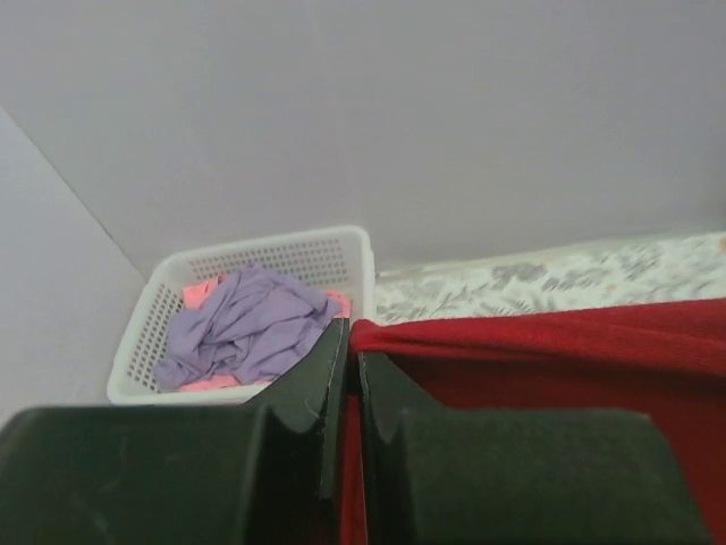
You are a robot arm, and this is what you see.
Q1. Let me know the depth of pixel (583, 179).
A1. 24.5 inches

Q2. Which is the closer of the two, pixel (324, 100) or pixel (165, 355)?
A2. pixel (324, 100)

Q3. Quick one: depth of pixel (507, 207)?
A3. 25.8 inches

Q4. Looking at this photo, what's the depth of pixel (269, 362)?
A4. 23.7 inches

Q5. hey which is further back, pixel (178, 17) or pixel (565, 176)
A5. pixel (565, 176)

